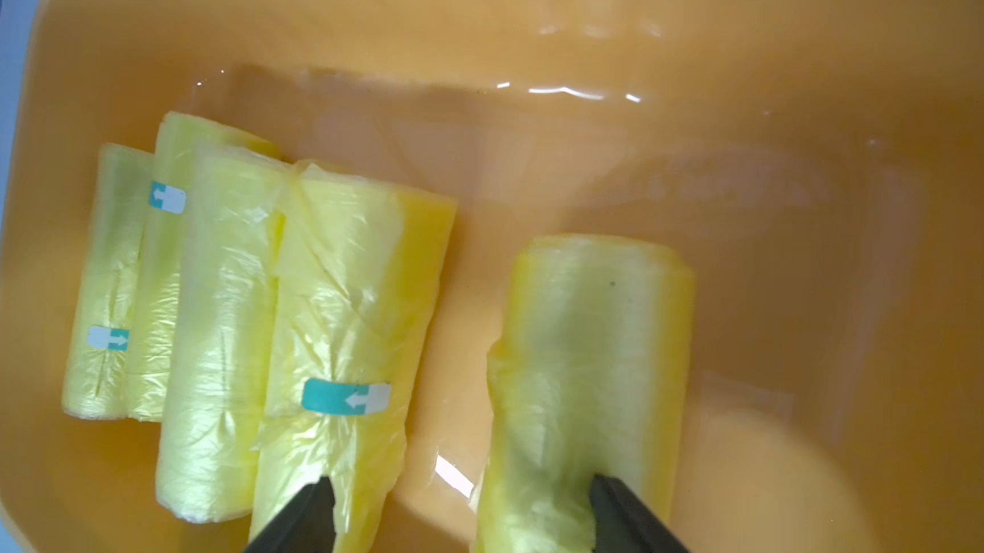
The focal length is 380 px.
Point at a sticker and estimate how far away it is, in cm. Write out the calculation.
Position in the image: (326, 397)
Endpoints: (302, 395), (389, 401)
Apparent size = √((389 - 302)² + (401 - 395)²) = 87 px
True size ≈ 2.9 cm
Depth = focal length × true size / apparent size = 380 × 2.9 / 87 = 12.7 cm
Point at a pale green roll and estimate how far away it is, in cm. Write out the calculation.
Position in the image: (95, 397)
Endpoints: (93, 418), (120, 146)
Apparent size = √((120 - 93)² + (418 - 146)²) = 273 px
True size ≈ 13.1 cm
Depth = focal length × true size / apparent size = 380 × 13.1 / 273 = 18.2 cm
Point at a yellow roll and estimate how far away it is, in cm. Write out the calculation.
Position in the image: (587, 361)
Endpoints: (492, 430), (677, 447)
Apparent size = √((677 - 492)² + (447 - 430)²) = 186 px
True size ≈ 4.9 cm
Depth = focal length × true size / apparent size = 380 × 4.9 / 186 = 10.0 cm
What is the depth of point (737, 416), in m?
0.125
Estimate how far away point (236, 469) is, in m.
0.153
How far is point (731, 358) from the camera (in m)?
0.126
